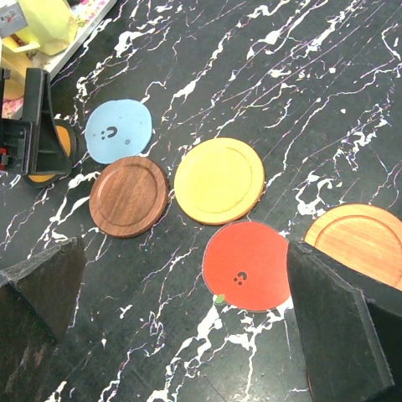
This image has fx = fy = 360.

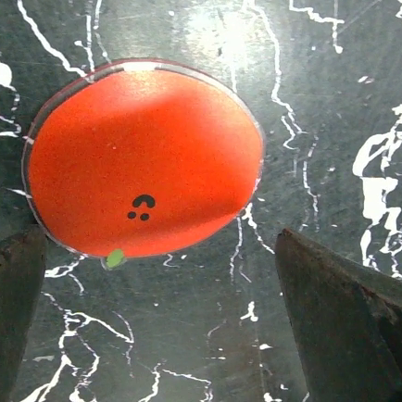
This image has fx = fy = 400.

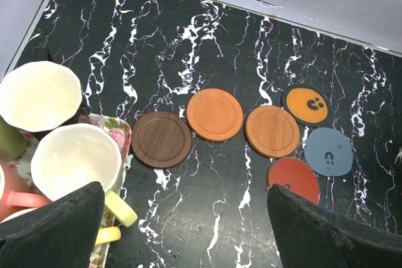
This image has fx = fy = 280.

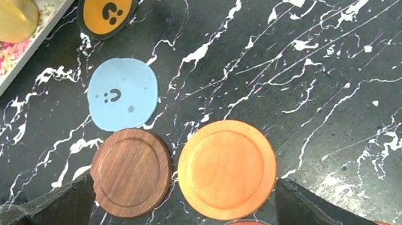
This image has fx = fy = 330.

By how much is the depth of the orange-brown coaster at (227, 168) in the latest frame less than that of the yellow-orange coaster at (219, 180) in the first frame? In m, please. 0.064 meters
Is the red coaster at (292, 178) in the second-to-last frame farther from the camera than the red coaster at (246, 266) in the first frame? Yes
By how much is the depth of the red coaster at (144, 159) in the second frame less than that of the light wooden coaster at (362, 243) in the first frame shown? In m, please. 0.157 meters
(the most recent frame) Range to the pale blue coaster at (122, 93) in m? 0.347 meters
